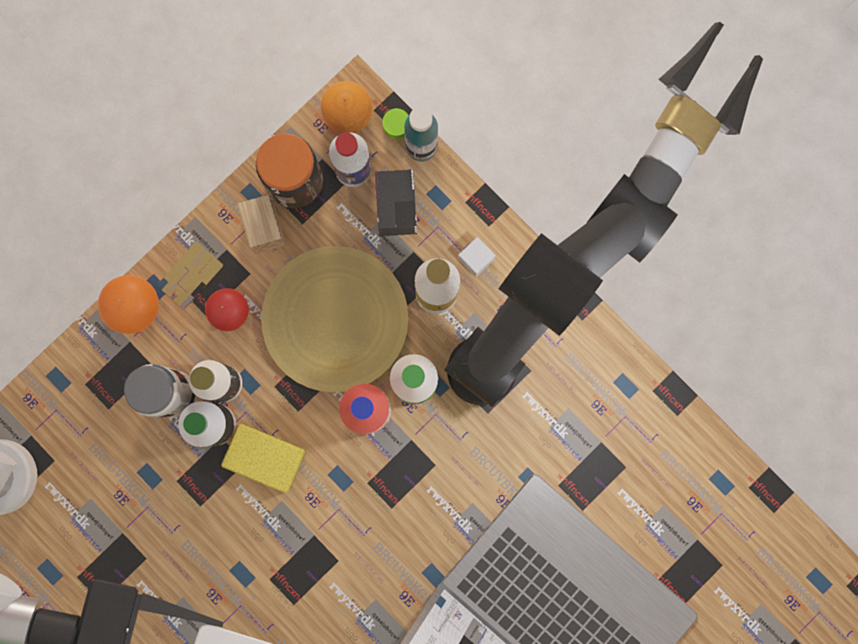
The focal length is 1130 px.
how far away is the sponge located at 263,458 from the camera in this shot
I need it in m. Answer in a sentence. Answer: The photo places the sponge located at 263,458 at a depth of 1.57 meters.
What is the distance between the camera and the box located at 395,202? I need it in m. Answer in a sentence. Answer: The camera is separated from the box located at 395,202 by 1.58 meters.
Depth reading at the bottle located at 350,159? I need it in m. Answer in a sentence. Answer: Seen from the camera, the bottle located at 350,159 lies at a depth of 1.53 meters.
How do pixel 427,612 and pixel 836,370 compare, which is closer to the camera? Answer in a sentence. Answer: Looking at pixel 427,612 and pixel 836,370, the camera sits closer to pixel 427,612.
